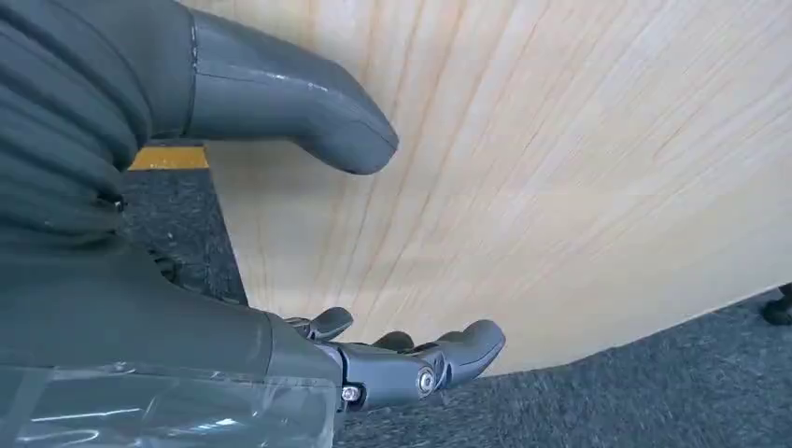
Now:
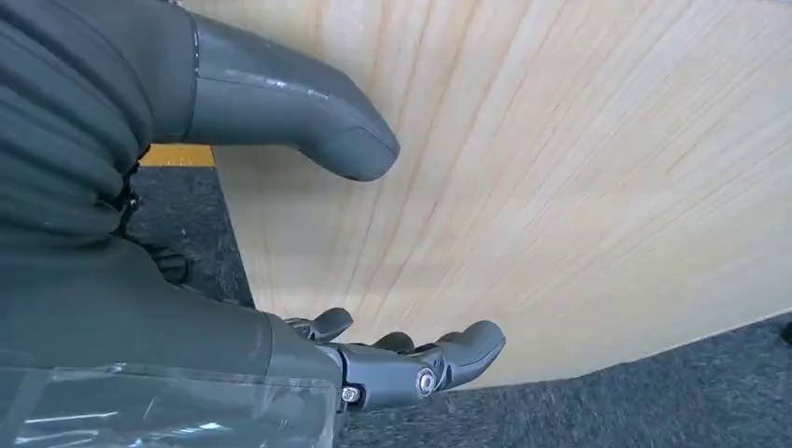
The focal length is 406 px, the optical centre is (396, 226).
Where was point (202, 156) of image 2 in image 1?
[187, 158]
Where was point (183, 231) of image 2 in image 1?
[169, 235]
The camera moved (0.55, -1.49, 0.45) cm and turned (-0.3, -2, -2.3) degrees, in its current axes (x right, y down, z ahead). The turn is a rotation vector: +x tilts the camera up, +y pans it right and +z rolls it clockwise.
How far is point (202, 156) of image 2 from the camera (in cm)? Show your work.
In image 1: (187, 158)
Lens distortion: small
Corrected for the turn = (187, 158) rotated by (0.3, 2, 2.3) degrees = (207, 149)
Disparity in y = 149 − 156 = -7 px, too small to triangulate
Depth ≈ 81.8 cm
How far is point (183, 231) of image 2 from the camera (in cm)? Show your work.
In image 1: (169, 235)
Lens distortion: small
Corrected for the turn = (169, 235) rotated by (0.3, 2, 2.3) degrees = (187, 224)
Disparity in y = 224 − 231 = -7 px, too small to triangulate
Depth ≈ 76.6 cm
